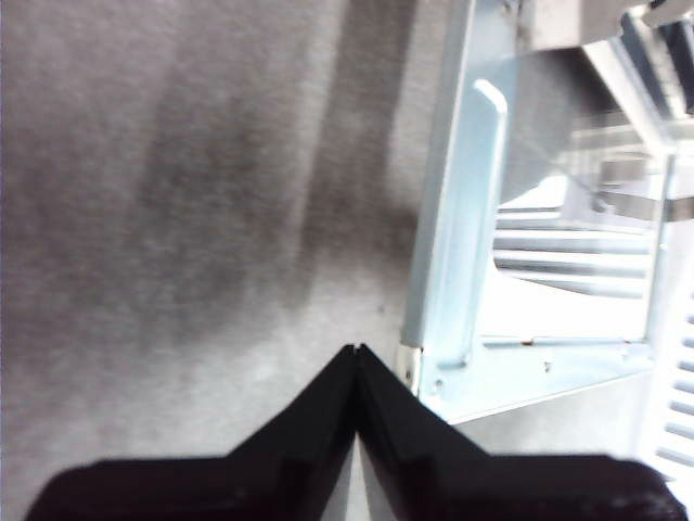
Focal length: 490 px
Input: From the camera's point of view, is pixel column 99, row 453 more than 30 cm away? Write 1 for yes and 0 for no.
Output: 0
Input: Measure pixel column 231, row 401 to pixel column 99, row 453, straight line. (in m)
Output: 0.036 m
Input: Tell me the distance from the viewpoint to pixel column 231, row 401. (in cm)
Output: 14.0 cm
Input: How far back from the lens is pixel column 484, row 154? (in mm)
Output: 138 mm
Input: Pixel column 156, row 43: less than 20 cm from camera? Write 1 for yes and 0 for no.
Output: 1
